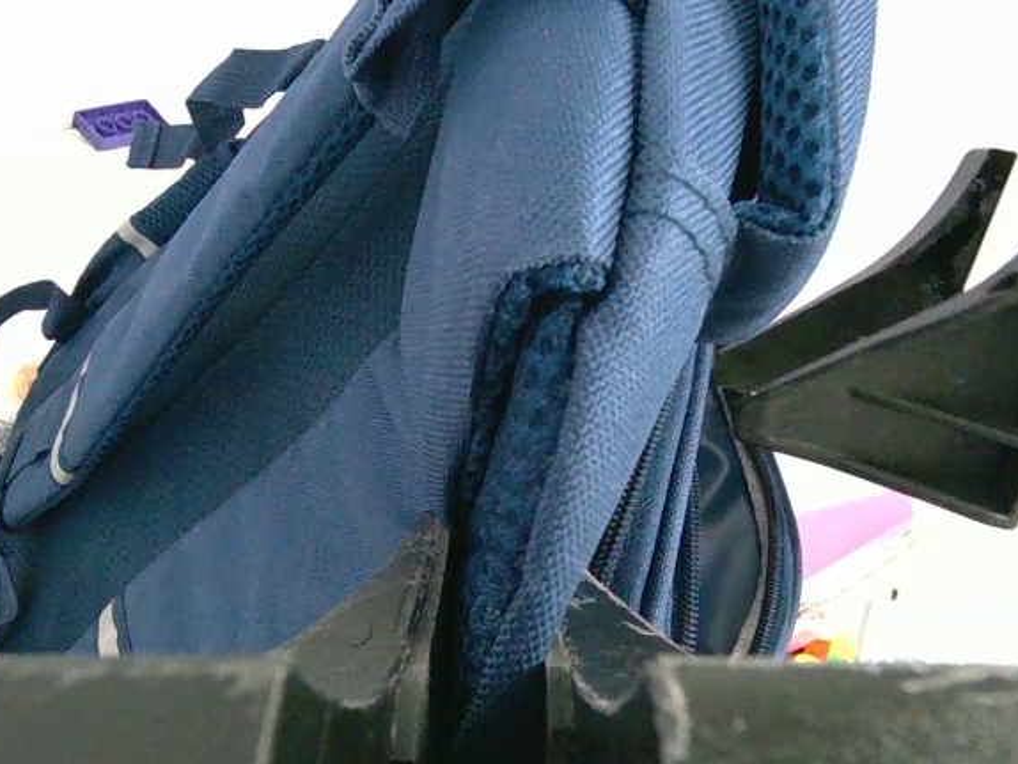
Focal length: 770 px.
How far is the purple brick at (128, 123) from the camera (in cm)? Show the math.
Real span ≈ 6.4 cm
Endpoints: (80, 133), (161, 117)
Span in pixels = √((161 - 80)² + (133 - 117)²) = 83 px
Distance from the camera = focal length · real span / span in pixels = 770 · 6.4 / 83 = 59.4 cm
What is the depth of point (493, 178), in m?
0.11
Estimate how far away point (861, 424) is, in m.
0.21
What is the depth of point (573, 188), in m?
0.10
